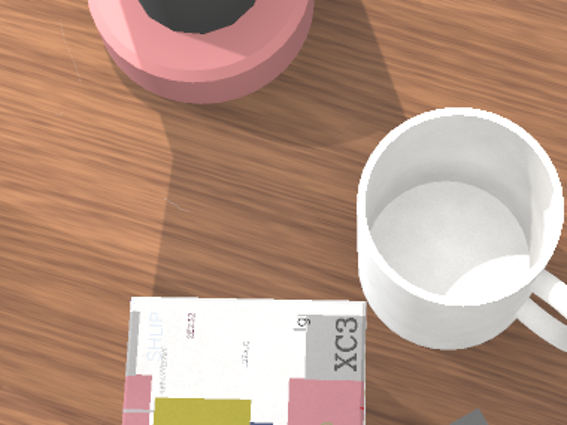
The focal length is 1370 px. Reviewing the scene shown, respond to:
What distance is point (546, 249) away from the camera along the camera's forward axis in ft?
1.669

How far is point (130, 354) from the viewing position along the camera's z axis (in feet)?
1.060

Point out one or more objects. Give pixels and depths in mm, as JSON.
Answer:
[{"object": "mug", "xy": [466, 234], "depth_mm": 602}]

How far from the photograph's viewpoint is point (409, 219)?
60.5 cm

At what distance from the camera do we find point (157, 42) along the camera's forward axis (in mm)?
602

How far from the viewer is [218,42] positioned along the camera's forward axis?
0.600 metres
